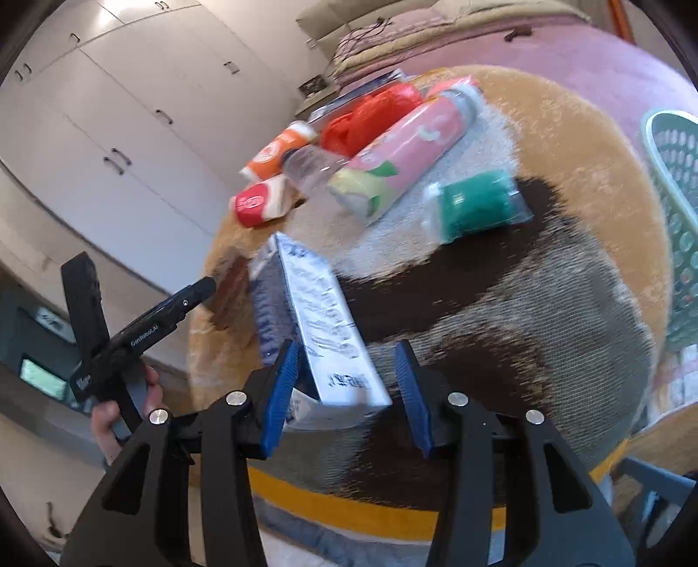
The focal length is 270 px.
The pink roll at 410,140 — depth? around 188 millimetres
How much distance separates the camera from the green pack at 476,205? around 149 millimetres
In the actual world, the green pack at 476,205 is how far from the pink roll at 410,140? around 82 millimetres
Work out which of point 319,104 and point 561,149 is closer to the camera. point 561,149
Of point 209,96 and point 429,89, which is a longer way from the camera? point 209,96
